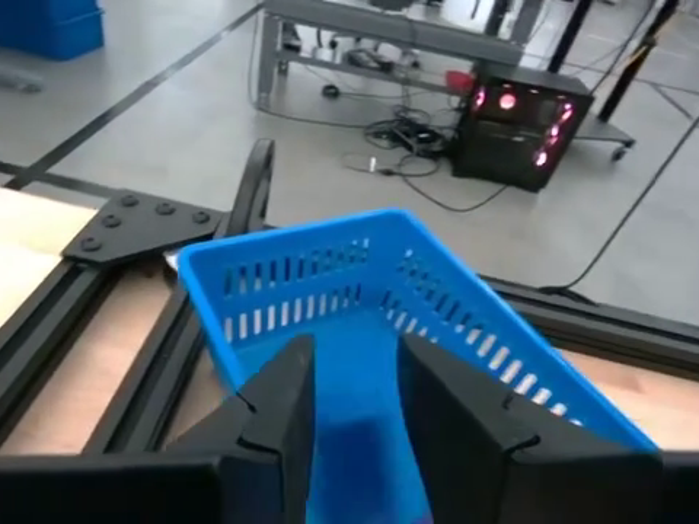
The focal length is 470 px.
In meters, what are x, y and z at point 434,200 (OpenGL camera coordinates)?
(0.362, 0.266, -2.070)

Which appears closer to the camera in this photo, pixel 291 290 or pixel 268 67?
pixel 291 290

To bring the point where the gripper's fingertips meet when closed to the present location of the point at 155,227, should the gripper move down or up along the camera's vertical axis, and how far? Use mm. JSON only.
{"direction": "up", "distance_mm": 38}

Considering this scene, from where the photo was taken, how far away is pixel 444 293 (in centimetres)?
21.4

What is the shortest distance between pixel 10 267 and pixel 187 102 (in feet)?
7.786

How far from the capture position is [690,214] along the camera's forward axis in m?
2.456

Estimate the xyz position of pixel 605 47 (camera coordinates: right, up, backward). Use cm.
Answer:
(180.5, 152.5, -350.0)

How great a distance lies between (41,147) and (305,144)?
1120 mm

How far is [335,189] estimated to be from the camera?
1.977 metres

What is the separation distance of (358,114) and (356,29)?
0.515 metres

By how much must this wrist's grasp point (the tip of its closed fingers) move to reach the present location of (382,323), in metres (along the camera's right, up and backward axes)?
(0.016, -0.012, -0.135)

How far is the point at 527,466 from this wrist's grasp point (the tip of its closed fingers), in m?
0.058

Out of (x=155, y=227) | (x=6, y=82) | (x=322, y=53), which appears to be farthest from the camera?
(x=322, y=53)

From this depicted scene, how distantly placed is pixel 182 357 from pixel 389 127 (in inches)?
95.14

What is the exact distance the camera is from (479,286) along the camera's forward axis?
20.1 cm

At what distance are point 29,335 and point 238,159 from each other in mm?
1929

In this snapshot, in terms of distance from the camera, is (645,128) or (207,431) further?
(645,128)

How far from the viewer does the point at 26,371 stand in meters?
0.169

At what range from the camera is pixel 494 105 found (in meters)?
2.131

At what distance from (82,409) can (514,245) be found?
190.2 centimetres

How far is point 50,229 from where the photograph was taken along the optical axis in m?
0.254

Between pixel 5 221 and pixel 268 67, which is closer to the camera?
pixel 5 221

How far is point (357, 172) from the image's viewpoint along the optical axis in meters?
2.124

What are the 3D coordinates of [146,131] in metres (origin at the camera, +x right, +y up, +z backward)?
(-0.914, 0.587, -2.053)

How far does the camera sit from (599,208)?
2.315m

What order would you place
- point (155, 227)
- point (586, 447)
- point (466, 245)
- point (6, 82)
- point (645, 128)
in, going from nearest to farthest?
1. point (586, 447)
2. point (155, 227)
3. point (466, 245)
4. point (6, 82)
5. point (645, 128)

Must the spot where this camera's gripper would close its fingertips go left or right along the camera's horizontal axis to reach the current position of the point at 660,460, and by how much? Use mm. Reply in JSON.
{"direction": "right", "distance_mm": 23}
